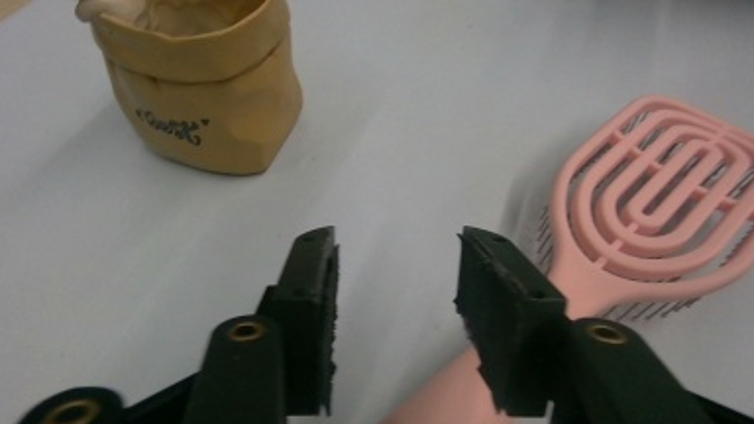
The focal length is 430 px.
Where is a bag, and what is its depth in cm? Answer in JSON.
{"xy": [197, 53], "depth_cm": 15.1}
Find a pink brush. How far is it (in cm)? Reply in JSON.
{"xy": [662, 214], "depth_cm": 16.1}
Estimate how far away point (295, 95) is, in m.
0.21
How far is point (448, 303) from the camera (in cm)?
17.8
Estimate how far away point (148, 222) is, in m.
0.20
